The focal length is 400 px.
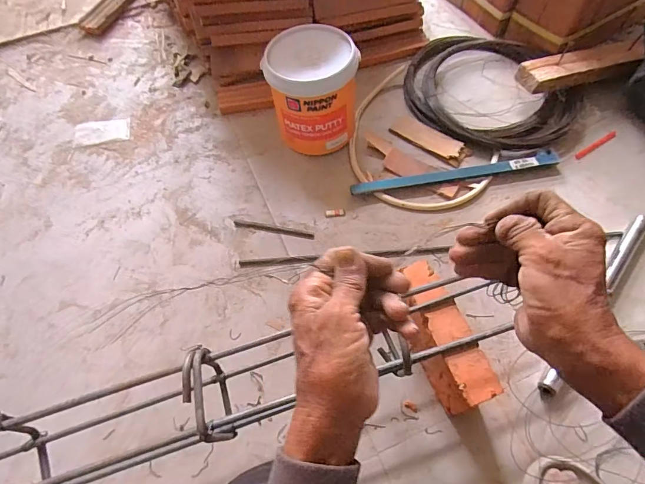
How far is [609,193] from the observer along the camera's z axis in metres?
0.708

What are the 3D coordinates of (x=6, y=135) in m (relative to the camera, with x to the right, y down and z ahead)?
(-0.633, -0.214, 0.792)

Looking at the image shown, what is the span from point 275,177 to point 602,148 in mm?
617

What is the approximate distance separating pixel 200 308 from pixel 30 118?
567mm

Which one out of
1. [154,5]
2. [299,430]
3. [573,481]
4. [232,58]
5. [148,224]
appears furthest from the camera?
[154,5]

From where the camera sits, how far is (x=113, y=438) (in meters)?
0.536

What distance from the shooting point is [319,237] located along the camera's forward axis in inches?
26.69

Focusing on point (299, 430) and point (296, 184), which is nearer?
point (299, 430)

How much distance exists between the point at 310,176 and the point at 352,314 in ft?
1.642

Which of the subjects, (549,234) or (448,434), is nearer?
(549,234)

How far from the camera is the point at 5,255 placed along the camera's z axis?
0.667 m

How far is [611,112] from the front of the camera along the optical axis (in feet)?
2.511

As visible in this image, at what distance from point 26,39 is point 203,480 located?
1.025 metres

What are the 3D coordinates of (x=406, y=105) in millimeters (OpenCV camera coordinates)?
(169, -275, 799)

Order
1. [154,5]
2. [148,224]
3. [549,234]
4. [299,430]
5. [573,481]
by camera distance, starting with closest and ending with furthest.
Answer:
[299,430] < [549,234] < [573,481] < [148,224] < [154,5]

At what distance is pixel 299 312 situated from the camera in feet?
0.916

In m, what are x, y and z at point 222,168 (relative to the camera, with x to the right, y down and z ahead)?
(-0.190, -0.139, 0.752)

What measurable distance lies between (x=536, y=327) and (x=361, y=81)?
2.245ft

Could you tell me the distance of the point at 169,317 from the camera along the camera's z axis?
62.0cm

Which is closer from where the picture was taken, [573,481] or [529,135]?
[573,481]

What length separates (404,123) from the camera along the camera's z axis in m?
0.779

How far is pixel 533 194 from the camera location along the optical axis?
311 mm

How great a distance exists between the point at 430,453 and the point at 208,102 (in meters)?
0.753
